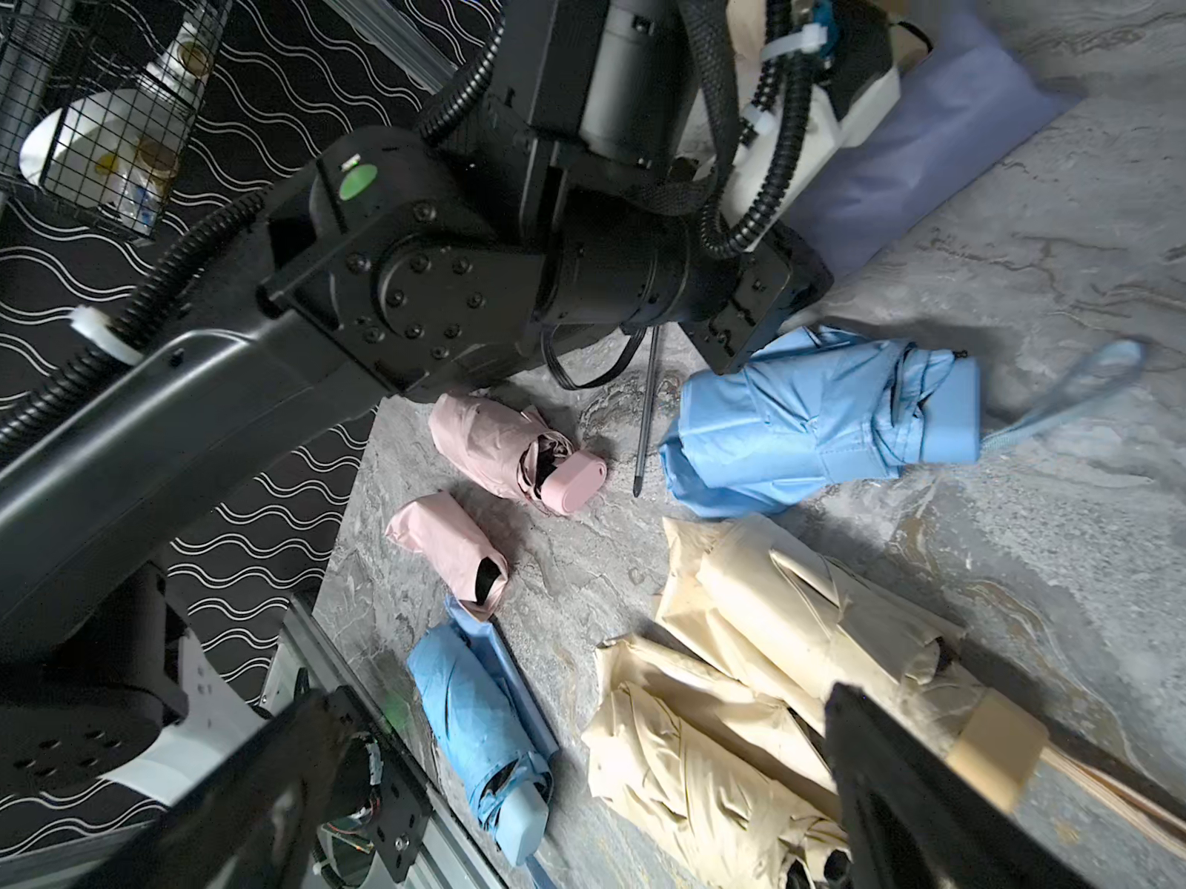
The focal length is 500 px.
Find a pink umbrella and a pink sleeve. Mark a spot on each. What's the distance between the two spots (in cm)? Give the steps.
Pink umbrella: pixel (510, 447), depth ≈ 40.9 cm
Pink sleeve: pixel (448, 538), depth ≈ 44.3 cm
Gap across the image ≈ 9.7 cm
Depth gap = 44.3 − 40.9 = 3.4 cm
Total distance = √(gap across the image² + depth gap²) = √(9.7² + 3.4²) = 10.3 cm
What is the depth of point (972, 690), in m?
0.222
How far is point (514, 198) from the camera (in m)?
0.165
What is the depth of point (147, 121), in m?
0.415
